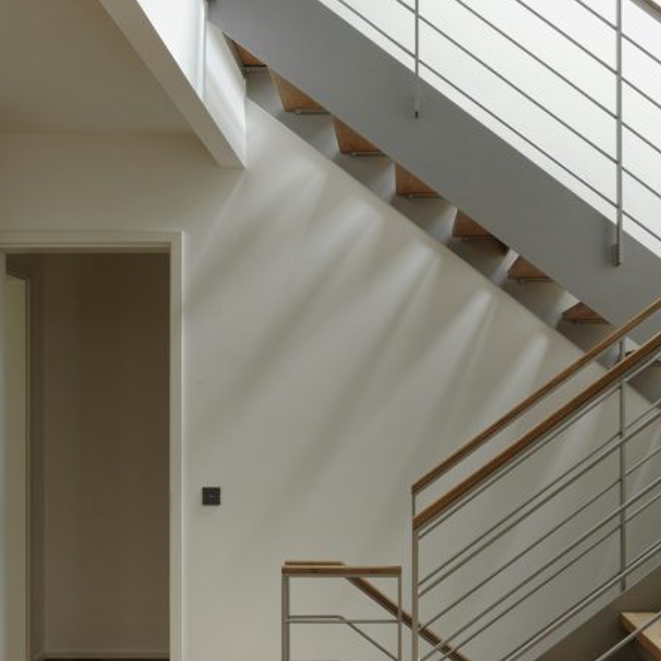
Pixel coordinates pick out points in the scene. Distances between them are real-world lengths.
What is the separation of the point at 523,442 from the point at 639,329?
90.5 inches

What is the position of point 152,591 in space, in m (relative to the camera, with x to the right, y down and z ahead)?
(-1.05, 1.55, 7.41)

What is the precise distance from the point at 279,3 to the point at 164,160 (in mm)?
1250

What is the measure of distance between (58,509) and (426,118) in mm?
4045

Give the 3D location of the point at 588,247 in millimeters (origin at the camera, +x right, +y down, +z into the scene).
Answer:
(926, -296, 4461)

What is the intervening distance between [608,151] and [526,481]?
1533 mm

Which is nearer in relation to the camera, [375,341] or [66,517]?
[375,341]

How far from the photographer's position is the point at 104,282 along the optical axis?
25.0 ft

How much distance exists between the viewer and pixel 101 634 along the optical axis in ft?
24.3

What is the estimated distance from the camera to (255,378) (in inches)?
216

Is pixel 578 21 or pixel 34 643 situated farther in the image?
pixel 34 643

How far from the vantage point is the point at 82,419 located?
7.57 m

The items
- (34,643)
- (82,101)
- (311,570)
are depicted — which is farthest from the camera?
(34,643)

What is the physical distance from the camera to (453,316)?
17.6 feet

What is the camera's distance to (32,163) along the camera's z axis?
563 centimetres

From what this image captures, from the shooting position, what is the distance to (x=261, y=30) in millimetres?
4518

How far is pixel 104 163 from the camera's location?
18.4 ft

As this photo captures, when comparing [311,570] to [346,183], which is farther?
[346,183]

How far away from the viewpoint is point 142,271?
7594 millimetres

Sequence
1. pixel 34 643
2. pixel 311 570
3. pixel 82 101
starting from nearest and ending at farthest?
1. pixel 311 570
2. pixel 82 101
3. pixel 34 643

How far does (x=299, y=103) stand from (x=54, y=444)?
331cm

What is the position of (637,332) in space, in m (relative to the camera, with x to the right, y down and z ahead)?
(1.25, 0.01, 5.01)

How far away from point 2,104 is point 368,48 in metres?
1.57
